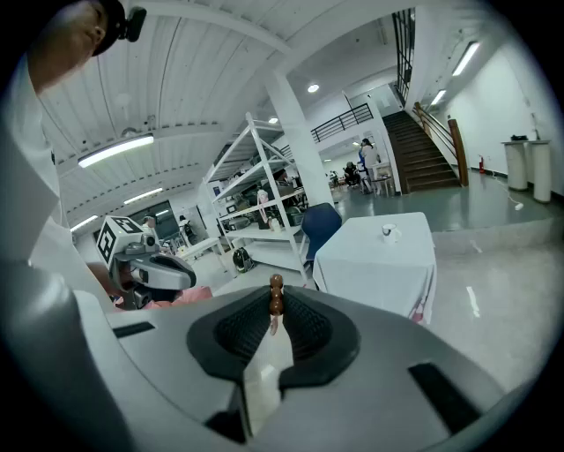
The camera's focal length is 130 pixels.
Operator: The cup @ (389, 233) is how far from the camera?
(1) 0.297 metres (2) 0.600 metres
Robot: 2
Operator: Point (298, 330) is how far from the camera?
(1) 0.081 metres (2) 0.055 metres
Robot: 1
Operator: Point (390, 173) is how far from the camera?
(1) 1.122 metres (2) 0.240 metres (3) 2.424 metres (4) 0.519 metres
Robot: 3
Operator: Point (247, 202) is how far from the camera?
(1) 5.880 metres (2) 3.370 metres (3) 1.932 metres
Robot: 3
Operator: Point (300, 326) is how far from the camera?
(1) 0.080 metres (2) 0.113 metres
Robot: 1
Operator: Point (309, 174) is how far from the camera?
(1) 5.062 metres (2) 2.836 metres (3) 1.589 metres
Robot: 3
